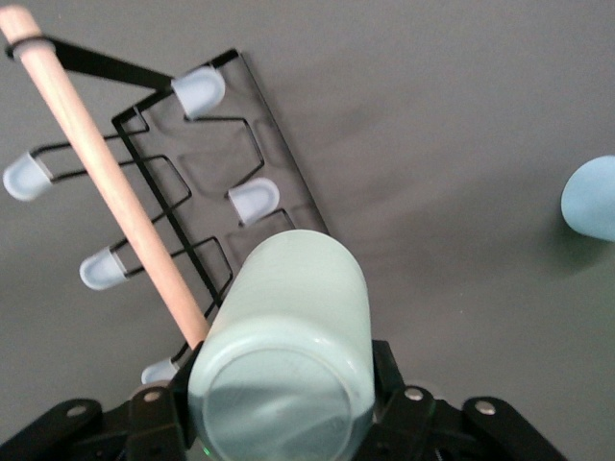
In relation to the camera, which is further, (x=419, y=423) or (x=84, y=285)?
(x=84, y=285)

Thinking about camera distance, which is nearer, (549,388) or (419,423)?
(419,423)

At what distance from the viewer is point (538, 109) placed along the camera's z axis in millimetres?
329

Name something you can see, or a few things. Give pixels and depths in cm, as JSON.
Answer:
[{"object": "pale green plastic cup", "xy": [285, 358], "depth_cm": 11.6}]

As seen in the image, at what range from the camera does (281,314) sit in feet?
0.396

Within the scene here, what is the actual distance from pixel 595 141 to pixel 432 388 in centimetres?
28.8

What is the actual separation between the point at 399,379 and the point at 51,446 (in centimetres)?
10.0

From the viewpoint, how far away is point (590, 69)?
32.0 cm

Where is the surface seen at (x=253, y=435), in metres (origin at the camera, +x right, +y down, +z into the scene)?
(-0.019, 0.067, 0.121)

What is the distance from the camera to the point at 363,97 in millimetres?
330

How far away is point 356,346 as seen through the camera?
4.85 inches

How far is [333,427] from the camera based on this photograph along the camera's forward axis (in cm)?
12.0

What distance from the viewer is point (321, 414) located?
0.119m

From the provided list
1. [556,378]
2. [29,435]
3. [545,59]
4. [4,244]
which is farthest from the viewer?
[556,378]

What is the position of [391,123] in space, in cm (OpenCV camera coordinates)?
(7.4, -9.8, 33.5)

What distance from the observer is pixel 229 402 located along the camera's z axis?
11.9cm

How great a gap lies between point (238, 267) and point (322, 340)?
0.267 m

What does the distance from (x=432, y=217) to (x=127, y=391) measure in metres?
0.377
